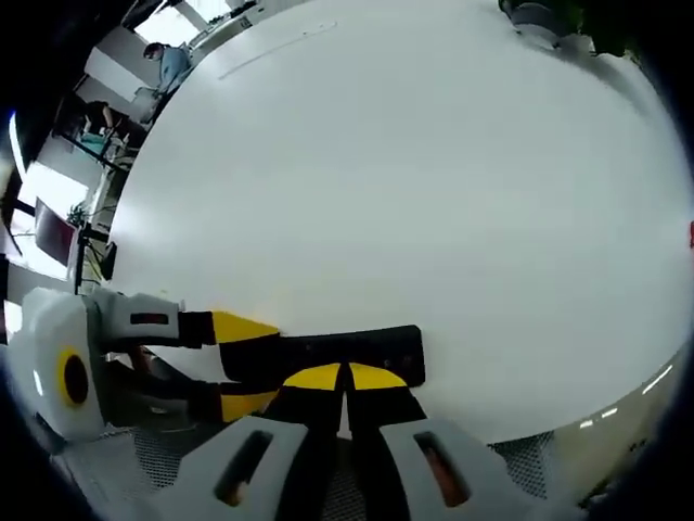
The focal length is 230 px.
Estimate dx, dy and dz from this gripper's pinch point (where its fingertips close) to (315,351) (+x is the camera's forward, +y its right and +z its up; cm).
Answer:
(0.3, -3.0, 0.1)

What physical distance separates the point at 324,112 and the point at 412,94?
88 millimetres

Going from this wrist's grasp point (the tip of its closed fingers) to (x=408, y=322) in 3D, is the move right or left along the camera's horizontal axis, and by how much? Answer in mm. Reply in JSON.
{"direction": "right", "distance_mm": 27}

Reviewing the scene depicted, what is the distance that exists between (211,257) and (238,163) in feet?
0.35

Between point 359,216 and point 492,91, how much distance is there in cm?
18.8

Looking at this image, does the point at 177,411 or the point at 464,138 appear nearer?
the point at 177,411

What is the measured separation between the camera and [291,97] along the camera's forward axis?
0.22 m

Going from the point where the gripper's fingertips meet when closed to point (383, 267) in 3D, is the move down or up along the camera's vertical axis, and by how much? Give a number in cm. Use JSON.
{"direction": "up", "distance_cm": 5.1}

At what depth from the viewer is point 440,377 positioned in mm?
119

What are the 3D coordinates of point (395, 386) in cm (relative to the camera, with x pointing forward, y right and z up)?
(8.3, 2.0, -5.2)

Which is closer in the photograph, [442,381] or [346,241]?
[442,381]

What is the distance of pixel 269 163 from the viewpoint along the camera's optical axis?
0.658 ft

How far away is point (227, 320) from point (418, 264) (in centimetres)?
12.5

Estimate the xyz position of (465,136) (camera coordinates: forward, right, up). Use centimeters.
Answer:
(14.3, 9.4, 9.8)

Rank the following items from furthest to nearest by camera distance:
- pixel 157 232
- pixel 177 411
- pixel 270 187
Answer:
1. pixel 157 232
2. pixel 270 187
3. pixel 177 411

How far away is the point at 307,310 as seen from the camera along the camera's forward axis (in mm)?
156

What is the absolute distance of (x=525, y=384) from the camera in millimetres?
97

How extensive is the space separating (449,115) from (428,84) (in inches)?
2.05

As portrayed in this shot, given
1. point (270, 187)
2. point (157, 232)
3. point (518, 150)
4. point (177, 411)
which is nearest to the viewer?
point (177, 411)

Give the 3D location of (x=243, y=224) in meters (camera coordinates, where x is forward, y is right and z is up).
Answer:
(0.194, -0.094, 0.034)

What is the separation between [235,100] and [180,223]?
0.707ft

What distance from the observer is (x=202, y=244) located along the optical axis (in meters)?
0.21

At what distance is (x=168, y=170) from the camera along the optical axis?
301 millimetres

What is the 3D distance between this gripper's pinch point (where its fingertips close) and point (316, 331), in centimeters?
4.0

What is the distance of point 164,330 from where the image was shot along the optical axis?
0.10 meters

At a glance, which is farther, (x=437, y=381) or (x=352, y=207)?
(x=352, y=207)

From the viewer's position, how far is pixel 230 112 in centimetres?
26.4
